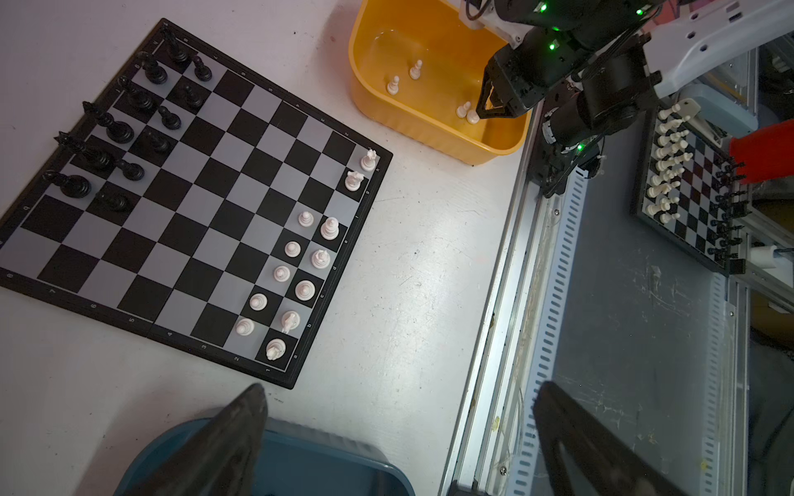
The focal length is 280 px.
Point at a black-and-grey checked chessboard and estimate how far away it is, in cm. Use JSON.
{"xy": [161, 269], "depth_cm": 26.8}
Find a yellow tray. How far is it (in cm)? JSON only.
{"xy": [403, 32], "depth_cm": 39.8}
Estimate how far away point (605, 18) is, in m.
0.222
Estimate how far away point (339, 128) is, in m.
0.342
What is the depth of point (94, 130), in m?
0.268
